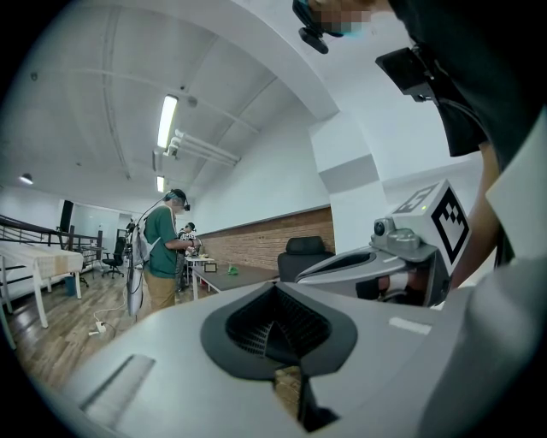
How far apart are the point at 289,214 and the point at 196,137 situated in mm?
2676

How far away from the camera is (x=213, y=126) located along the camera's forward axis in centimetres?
212.6

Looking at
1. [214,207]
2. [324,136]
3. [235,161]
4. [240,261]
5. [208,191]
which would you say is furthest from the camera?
[208,191]

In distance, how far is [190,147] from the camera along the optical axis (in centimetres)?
204.2

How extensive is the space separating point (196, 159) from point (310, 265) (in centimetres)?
357.6

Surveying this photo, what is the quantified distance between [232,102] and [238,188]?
154.1cm

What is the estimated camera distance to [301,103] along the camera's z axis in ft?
4.922

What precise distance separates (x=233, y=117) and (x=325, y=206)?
6.676ft

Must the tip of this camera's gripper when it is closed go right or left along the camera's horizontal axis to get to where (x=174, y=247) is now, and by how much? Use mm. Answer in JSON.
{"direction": "left", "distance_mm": 820}

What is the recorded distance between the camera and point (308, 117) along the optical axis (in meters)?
1.386

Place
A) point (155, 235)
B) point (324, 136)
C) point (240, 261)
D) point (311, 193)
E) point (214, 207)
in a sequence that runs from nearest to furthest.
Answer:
point (155, 235)
point (324, 136)
point (311, 193)
point (240, 261)
point (214, 207)

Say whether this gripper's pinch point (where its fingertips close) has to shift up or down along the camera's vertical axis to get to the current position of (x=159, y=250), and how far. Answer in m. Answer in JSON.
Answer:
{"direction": "down", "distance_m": 0.209}

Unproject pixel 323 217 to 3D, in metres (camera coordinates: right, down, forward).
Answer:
(0.526, -0.005, 1.272)

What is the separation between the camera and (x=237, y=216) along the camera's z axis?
7.443ft

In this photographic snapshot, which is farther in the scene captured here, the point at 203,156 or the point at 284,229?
the point at 203,156

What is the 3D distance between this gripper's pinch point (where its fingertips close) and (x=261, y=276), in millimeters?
1385

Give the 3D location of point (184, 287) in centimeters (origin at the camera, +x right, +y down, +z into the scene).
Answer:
(-224.9, 176.3, 269.8)

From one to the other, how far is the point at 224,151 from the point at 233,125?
551 millimetres

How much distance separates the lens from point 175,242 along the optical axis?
36.11 inches

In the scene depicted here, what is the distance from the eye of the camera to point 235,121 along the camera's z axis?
6.279 ft

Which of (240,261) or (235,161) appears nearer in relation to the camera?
(240,261)

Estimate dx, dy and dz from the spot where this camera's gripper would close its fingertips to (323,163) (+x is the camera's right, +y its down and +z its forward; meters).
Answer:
(0.404, -0.491, 0.843)

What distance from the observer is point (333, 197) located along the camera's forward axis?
102.4cm

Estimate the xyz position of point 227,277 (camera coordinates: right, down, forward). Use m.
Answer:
(-0.478, 0.640, 1.279)

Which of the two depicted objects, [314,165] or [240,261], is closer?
[314,165]

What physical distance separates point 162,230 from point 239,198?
1.522 m

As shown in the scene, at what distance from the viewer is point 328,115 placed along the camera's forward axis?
93.1 centimetres
